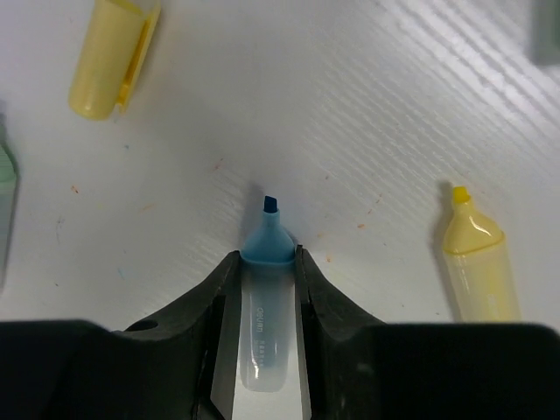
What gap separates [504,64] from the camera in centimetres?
12.4

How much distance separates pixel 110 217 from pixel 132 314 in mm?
57

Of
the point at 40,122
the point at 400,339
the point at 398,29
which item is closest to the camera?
the point at 400,339

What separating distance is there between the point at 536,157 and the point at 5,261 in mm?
248

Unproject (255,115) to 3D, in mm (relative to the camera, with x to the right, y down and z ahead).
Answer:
(-11, -39, 137)

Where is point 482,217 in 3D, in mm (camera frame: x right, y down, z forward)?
(84, 2, 144)

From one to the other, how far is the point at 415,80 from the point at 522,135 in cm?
4.9

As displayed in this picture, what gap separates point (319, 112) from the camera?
135mm

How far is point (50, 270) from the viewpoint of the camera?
0.573 feet

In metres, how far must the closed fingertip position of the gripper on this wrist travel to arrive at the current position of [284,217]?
0.02

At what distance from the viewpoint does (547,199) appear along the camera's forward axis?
0.473 feet

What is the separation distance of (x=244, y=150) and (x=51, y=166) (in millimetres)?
87

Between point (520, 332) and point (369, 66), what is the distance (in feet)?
0.38

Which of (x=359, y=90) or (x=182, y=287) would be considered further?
(x=182, y=287)

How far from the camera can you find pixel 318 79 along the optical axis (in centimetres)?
13.0

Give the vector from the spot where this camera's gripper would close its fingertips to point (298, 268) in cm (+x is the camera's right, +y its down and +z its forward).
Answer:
(1.1, 0.0, -2.9)

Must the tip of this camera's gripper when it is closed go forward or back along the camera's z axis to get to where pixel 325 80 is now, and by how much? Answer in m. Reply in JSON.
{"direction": "back", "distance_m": 0.019}

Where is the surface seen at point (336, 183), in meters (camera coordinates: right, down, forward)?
(0.023, -0.012, 0.147)

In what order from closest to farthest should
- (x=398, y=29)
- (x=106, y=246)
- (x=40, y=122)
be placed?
1. (x=398, y=29)
2. (x=40, y=122)
3. (x=106, y=246)

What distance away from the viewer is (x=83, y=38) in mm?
128

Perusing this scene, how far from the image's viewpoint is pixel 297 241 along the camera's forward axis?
0.16 metres

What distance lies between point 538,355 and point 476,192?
12.9cm

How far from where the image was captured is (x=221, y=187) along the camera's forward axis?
0.15 metres

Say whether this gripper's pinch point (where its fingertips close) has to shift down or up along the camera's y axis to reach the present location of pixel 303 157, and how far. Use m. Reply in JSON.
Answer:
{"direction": "up", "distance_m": 0.042}

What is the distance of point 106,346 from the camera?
36mm

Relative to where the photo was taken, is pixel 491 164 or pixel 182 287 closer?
pixel 491 164
